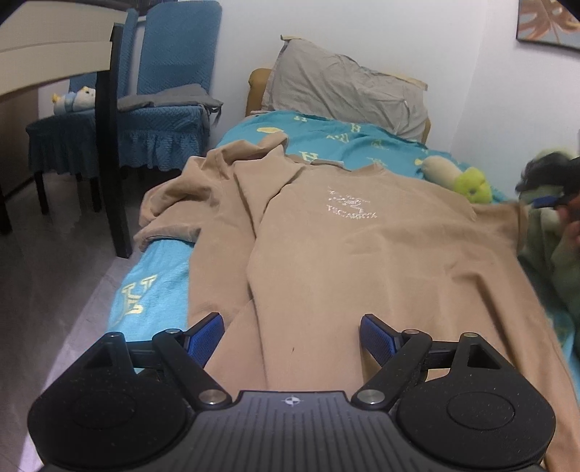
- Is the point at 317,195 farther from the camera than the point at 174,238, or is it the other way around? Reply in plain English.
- The point at 317,195 is further away.
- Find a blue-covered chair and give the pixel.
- 163,109
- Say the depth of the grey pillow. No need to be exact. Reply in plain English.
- It's roughly 86 centimeters from the lens.
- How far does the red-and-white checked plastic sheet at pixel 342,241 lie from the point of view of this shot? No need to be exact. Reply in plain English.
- This photo doesn't show any red-and-white checked plastic sheet.
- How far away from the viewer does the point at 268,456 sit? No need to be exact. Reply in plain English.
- Looks like 4 centimeters.
